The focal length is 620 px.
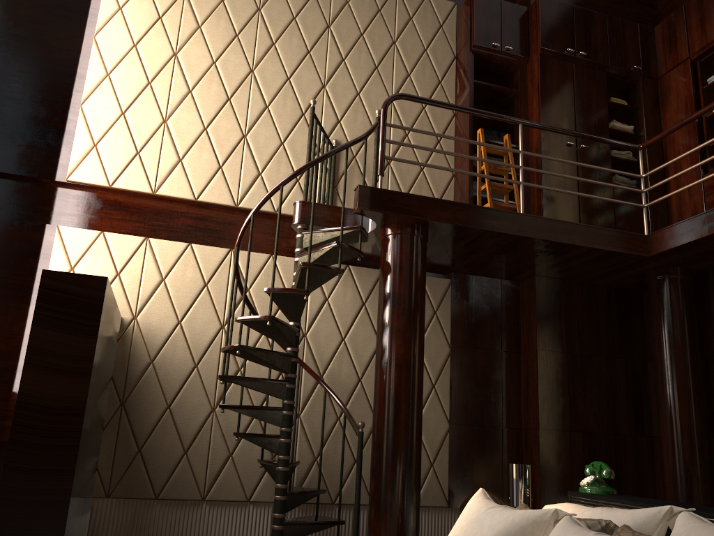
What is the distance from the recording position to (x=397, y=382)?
376cm

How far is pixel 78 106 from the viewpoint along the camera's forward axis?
4560 mm

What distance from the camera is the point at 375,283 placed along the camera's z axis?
4.89 m

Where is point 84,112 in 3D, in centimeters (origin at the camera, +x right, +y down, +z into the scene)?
(-200, -114, 454)

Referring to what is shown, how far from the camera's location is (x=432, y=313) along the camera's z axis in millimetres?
4972

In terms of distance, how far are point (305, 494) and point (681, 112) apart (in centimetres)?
445

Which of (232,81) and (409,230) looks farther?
(232,81)

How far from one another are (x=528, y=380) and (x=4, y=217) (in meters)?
4.08

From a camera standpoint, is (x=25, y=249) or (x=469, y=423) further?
(x=469, y=423)

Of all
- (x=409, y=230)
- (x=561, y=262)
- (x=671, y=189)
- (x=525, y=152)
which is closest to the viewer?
(x=409, y=230)

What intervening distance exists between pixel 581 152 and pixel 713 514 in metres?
3.84

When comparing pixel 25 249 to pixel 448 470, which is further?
pixel 448 470

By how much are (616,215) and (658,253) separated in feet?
3.05

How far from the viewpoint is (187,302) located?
4420 mm

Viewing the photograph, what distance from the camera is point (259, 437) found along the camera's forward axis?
3.96 metres

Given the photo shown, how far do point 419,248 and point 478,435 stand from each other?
1.74 m

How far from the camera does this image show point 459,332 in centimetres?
500

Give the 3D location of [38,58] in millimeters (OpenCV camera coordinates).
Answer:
(-2347, -1545, 4559)

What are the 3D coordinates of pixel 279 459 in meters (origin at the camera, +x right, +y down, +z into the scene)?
(-0.47, 1.18, 3.80)

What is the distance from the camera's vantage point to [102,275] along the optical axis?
429 cm

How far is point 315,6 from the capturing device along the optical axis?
211 inches

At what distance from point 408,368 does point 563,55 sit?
3342 mm

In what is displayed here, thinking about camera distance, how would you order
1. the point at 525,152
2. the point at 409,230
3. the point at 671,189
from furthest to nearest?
the point at 671,189
the point at 525,152
the point at 409,230
